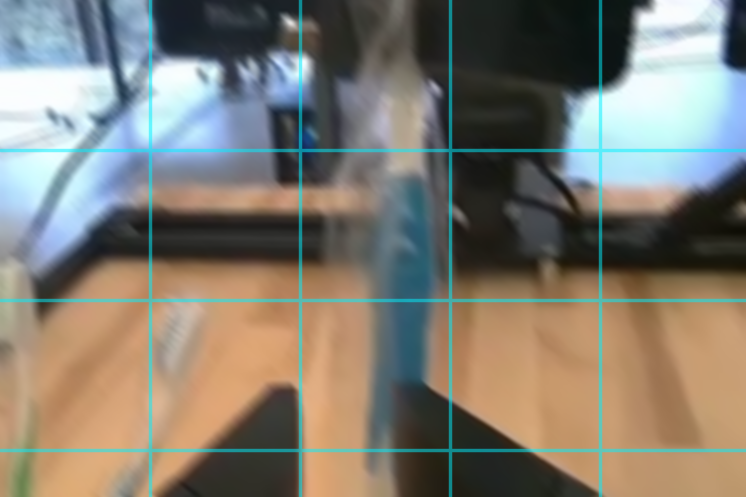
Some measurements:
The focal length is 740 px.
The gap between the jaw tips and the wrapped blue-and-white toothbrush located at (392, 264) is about 2 cm.
